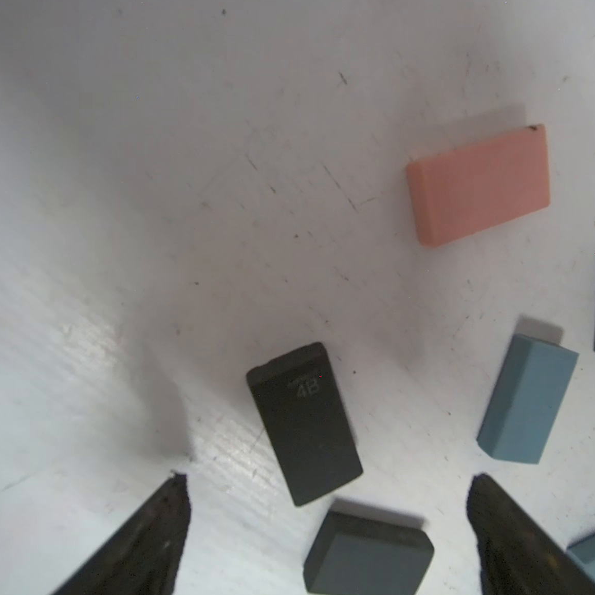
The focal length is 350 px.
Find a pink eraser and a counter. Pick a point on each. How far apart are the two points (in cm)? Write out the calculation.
Pink eraser: pixel (478, 183), depth ≈ 10.5 cm
Counter: pixel (45, 206), depth ≈ 8.6 cm
Gap across the image ≈ 11.6 cm
Depth gap = 10.5 − 8.6 = 1.9 cm
Total distance = √(gap across the image² + depth gap²) = √(11.6² + 1.9²) = 11.8 cm
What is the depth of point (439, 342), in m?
0.125
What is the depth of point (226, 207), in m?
0.097
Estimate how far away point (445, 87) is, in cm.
10.6
